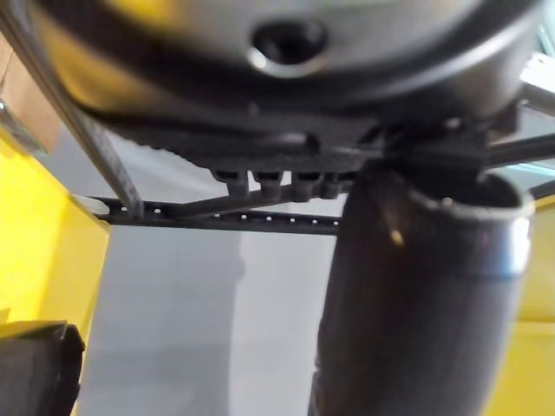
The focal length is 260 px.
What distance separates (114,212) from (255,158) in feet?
1.66

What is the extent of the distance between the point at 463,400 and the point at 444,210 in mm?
36

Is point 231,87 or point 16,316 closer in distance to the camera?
point 231,87

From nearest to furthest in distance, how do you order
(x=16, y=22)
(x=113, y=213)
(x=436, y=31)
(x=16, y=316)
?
(x=436, y=31) → (x=16, y=22) → (x=16, y=316) → (x=113, y=213)

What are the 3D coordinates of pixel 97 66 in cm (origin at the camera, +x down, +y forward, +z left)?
(-2.6, 4.3, 3.2)

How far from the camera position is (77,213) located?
1.158ft

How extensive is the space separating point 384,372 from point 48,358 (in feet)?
1.11

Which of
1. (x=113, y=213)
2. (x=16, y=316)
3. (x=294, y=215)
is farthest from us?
(x=294, y=215)

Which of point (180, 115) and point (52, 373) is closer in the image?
point (180, 115)

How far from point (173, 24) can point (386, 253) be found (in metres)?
0.05

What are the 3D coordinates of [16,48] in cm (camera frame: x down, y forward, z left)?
(-10.4, 14.5, 16.2)

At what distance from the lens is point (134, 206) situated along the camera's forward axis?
0.44 meters

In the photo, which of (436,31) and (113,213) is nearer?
(436,31)

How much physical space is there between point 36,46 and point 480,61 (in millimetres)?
229

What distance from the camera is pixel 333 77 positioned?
1.67 inches

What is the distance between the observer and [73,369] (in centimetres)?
28.7

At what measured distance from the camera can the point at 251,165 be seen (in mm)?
68

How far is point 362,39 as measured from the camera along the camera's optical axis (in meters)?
0.04

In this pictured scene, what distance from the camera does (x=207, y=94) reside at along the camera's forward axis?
0.146 feet

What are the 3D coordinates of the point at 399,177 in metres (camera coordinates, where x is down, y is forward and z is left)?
(-0.009, 0.049, -0.021)

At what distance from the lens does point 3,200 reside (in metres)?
0.21

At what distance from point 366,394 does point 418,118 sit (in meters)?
0.06

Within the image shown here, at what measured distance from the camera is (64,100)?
0.20 metres
